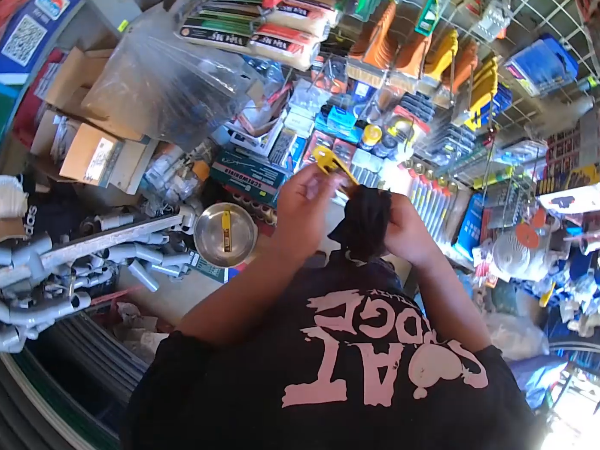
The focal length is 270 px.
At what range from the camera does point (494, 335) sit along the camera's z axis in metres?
1.021

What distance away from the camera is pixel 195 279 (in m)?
1.631

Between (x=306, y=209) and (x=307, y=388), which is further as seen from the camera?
(x=306, y=209)

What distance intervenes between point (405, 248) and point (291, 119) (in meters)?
0.861

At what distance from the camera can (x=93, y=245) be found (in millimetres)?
518

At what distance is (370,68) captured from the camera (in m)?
0.485

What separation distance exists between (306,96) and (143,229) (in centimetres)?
68.4

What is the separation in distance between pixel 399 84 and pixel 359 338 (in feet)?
1.792

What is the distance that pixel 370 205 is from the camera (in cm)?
33.8

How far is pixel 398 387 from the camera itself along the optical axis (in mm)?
199

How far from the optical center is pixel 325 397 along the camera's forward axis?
0.185 meters

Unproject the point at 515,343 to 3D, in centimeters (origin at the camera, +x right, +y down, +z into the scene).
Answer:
(117.9, 65.3, 97.5)

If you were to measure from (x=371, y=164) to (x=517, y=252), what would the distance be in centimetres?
74.0

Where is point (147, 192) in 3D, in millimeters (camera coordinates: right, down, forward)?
(-643, -137, 978)

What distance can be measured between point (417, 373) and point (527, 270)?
1.121 metres

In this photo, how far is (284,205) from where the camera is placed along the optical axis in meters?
0.338

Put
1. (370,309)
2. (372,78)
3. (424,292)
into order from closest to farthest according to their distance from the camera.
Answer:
(370,309) → (424,292) → (372,78)

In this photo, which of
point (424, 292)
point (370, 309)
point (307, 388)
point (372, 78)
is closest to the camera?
point (307, 388)

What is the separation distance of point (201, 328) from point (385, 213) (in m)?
0.299

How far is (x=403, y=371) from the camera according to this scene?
216 mm

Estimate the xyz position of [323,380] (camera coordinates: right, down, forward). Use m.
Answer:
(0.019, 0.134, 0.198)

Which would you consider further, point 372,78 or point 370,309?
point 372,78

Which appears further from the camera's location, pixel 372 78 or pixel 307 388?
pixel 372 78
